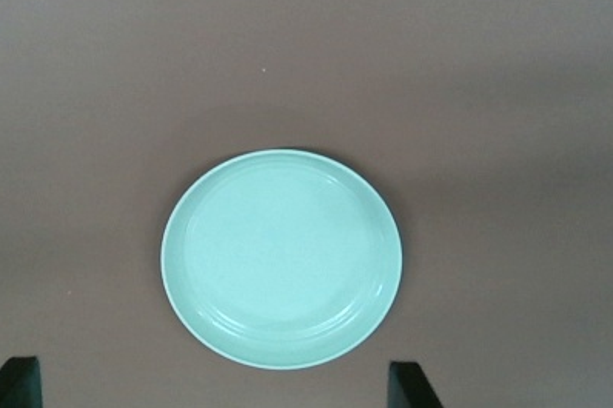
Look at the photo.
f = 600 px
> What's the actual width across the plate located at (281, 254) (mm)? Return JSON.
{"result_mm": 197}
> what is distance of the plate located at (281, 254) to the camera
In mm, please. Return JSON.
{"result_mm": 509}
